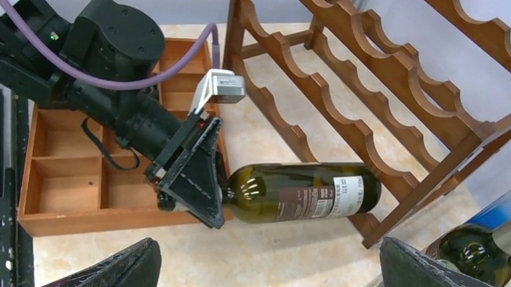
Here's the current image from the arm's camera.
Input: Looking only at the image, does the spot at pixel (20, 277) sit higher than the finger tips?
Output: no
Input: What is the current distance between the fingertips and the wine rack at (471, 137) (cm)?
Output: 30.1 centimetres
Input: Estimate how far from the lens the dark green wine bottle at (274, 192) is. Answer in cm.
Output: 42.8 centimetres
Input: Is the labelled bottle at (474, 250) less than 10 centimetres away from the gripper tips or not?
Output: no
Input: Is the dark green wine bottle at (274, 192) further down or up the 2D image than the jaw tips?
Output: up
